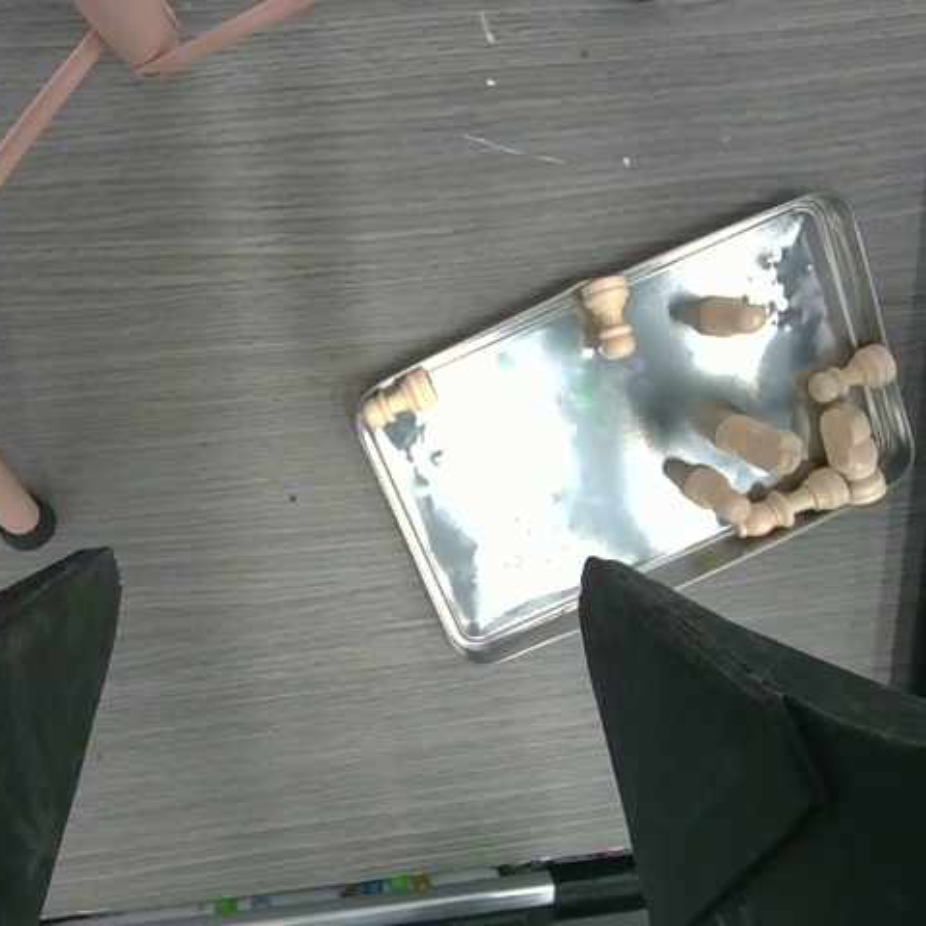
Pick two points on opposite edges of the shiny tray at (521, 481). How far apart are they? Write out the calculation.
True span ≈ 19.6 cm
Edges: (403, 531), (883, 329)
Span in the image = √((883 - 403)² + (531 - 329)²) = 521 px
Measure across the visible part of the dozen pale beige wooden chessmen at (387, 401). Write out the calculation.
True span ≈ 2.7 cm
Edges: (360, 411), (431, 385)
Span in the image = √((431 - 360)² + (411 - 385)²) = 76 px
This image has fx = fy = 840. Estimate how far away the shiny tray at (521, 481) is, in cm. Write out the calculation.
Depth = focal length × true span / span in the image = 840 × 19.6 / 521 = 31.6 cm
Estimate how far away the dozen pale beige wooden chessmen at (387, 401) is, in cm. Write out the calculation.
Depth = focal length × true span / span in the image = 840 × 2.7 / 76 = 29.8 cm
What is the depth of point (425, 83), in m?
0.286
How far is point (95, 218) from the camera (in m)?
0.290
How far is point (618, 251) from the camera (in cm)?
30.4
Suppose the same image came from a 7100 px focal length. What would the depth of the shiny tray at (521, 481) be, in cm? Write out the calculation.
Depth = focal length × true span / span in the image = 7100 × 19.6 / 521 = 267.1 cm
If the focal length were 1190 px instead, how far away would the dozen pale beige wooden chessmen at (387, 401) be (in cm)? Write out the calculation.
Depth = focal length × true span / span in the image = 1190 × 2.7 / 76 = 42.3 cm
